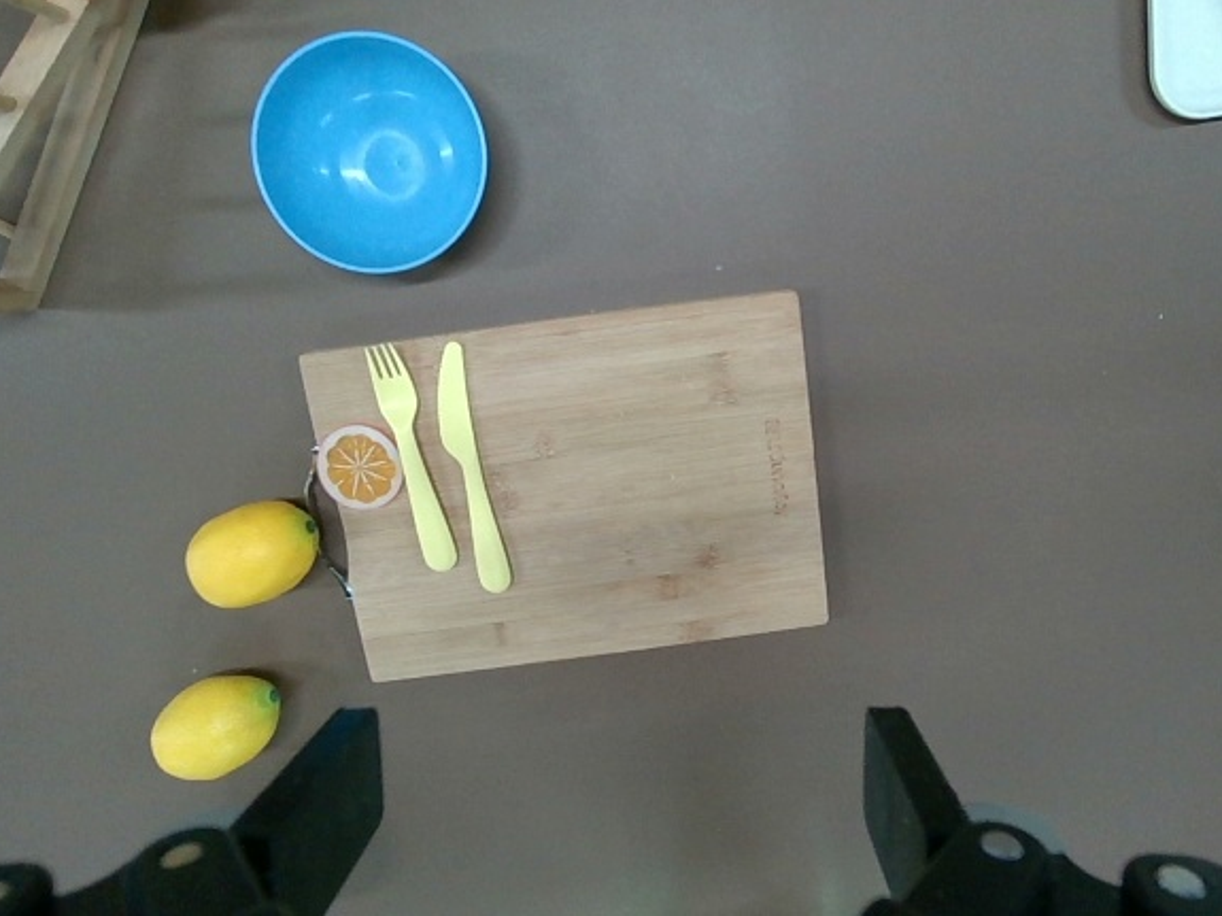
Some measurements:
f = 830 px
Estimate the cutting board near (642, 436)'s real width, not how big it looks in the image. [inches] Just about 12.7 inches.
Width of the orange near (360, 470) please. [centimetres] Close to 5.5 centimetres.
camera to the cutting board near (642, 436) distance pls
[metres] Looks like 0.554 metres.
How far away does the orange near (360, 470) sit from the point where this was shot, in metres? Roughly 0.548 metres from the viewpoint.
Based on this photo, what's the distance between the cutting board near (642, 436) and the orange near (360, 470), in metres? About 0.190 metres, straight-line.
